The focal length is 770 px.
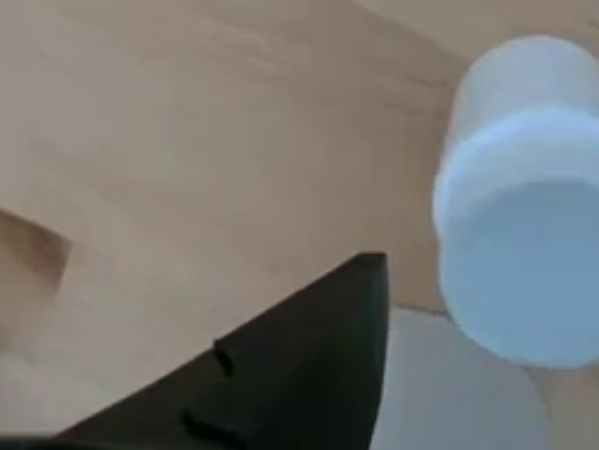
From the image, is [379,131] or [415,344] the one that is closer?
[379,131]

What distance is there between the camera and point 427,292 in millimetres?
208

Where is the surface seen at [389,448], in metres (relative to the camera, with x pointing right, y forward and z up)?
(0.022, 0.188, -0.053)

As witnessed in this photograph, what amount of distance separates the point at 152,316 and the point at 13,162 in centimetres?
5.4

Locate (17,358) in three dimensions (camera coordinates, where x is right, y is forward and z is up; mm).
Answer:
(-78, 246, -37)

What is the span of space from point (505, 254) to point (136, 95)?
0.111 metres

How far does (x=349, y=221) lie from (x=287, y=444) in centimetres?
13.3

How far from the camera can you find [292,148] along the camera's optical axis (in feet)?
0.640

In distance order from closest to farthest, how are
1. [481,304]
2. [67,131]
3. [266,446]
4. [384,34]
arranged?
[266,446] → [481,304] → [384,34] → [67,131]

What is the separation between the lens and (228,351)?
0.077m

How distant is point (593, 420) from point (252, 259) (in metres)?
0.108

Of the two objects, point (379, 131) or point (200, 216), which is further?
point (200, 216)

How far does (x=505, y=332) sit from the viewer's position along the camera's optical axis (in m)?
0.125

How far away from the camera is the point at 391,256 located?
205mm

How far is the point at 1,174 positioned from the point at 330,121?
0.087 meters

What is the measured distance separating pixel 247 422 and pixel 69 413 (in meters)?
0.202

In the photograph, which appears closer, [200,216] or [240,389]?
[240,389]

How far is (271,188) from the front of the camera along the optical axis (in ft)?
0.662

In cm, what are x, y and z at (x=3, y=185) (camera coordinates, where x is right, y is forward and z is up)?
(-7.4, 21.8, 1.1)

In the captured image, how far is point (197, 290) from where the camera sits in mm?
222

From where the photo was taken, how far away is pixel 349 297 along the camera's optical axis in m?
0.090

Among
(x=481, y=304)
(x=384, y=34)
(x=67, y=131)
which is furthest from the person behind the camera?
(x=67, y=131)

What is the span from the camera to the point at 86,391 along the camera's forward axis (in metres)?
0.248
